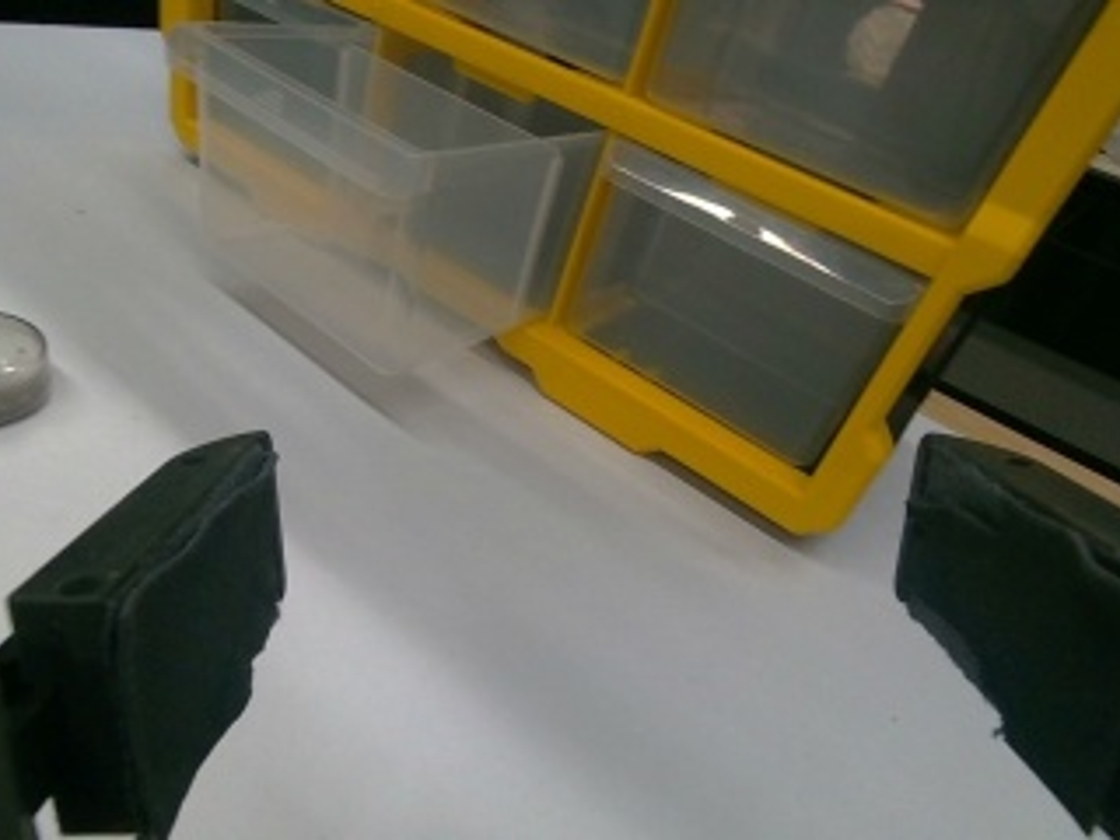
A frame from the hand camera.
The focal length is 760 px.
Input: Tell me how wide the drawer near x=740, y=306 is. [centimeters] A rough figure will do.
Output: 8
